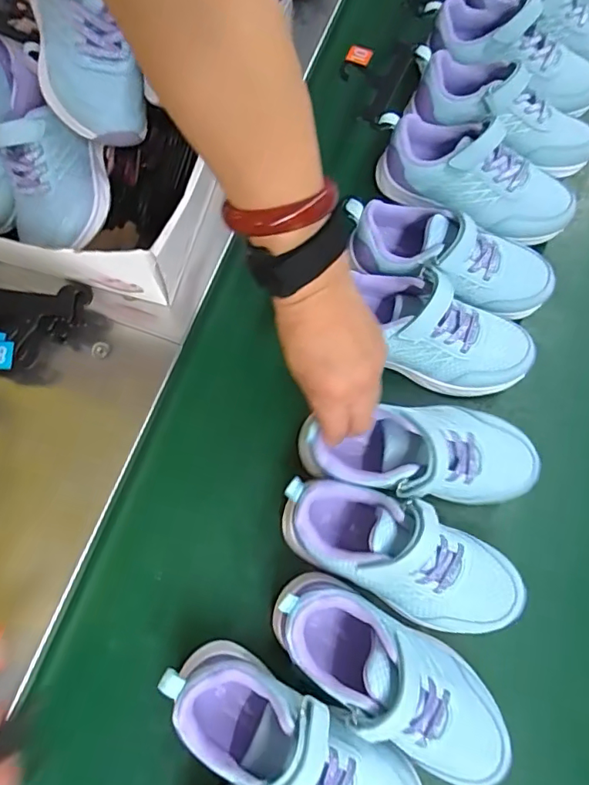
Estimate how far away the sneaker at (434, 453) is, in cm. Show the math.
Edges: (298, 436), (539, 464)
Physical size parallel to the image plane ≈ 19.0 cm
Size in pixels = √((539 − 298)² + (464 − 436)²) = 243 px
Focal length ≈ 510 px
Depth = focal length × physical size / size in pixels = 510 × 19.0 / 243 = 39.9 cm
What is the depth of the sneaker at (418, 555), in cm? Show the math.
Edges: (288, 487), (518, 618)
Physical size parallel to the image plane ≈ 20.1 cm
Size in pixels = √((518 − 288)² + (618 − 487)²) = 265 px
Depth = focal length × physical size / size in pixels = 510 × 20.1 / 265 = 38.7 cm
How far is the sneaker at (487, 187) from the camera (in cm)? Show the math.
Edges: (387, 145), (575, 209)
Physical size parallel to the image plane ≈ 19.2 cm
Size in pixels = √((575 − 387)² + (209 − 145)²) = 199 px
Depth = focal length × physical size / size in pixels = 510 × 19.2 / 199 = 49.2 cm
